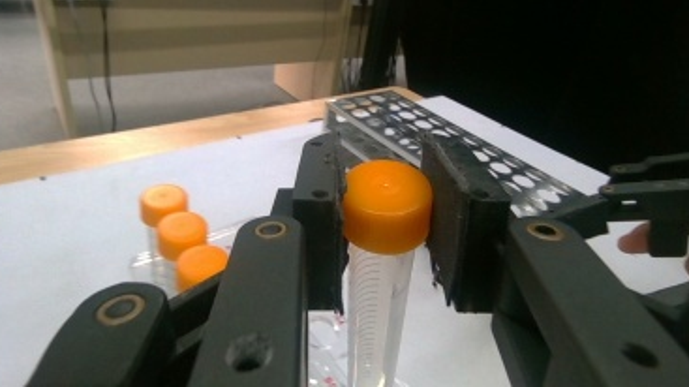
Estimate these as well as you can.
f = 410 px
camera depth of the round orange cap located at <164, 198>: 7.4 inches
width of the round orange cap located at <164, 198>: 0.8 inches
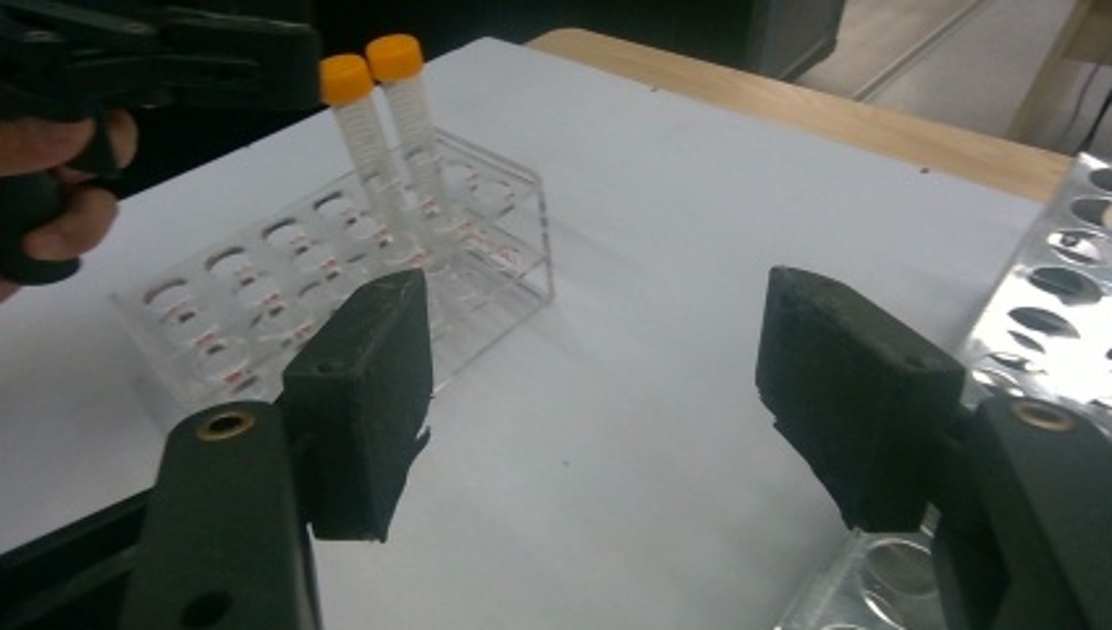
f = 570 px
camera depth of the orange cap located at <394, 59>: 8.8 inches
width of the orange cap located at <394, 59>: 0.8 inches
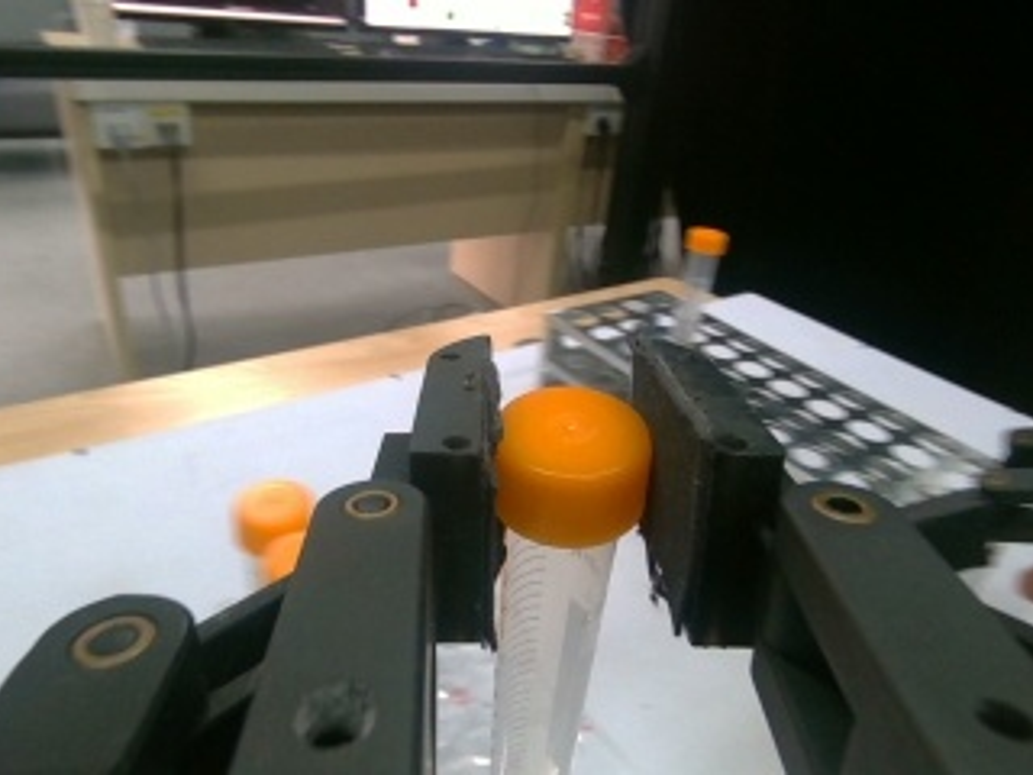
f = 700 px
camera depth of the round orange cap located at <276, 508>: 7.4 inches
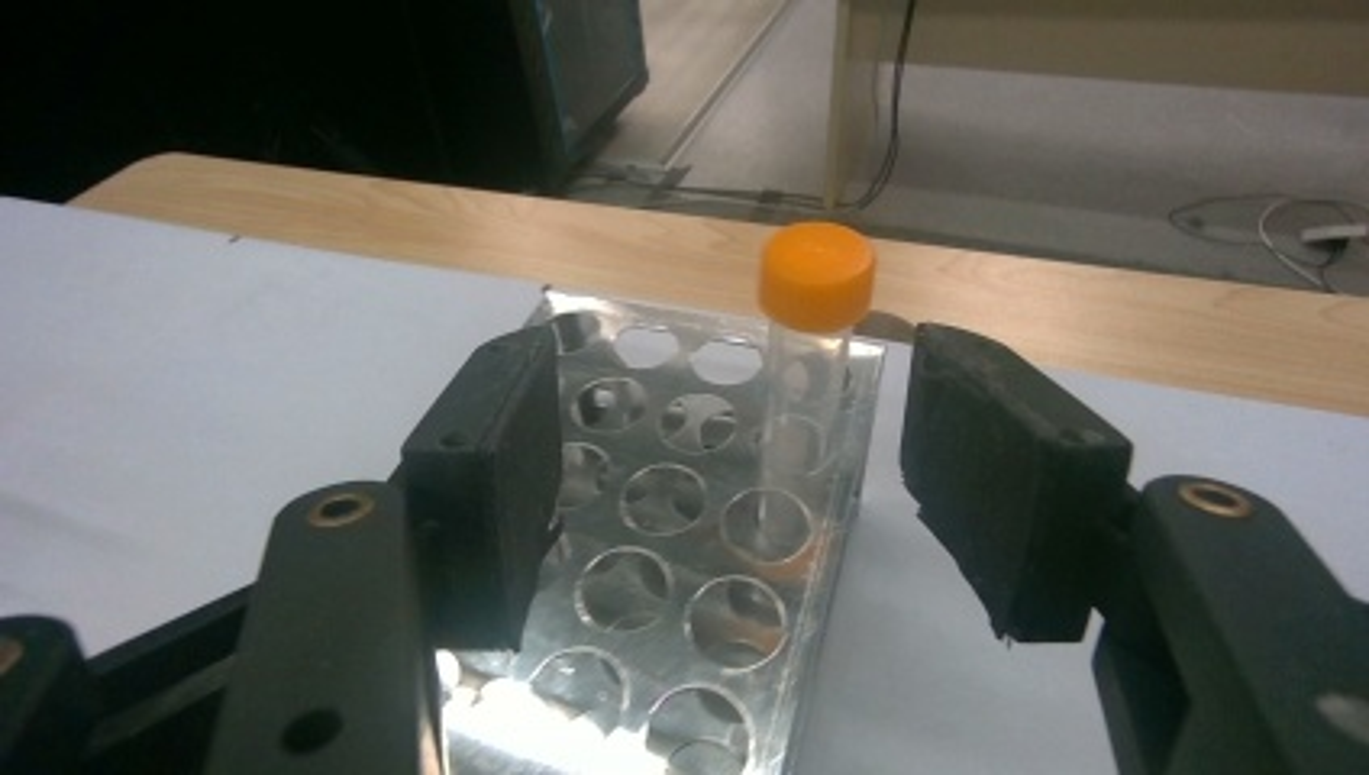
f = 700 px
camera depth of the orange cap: 5.0 inches
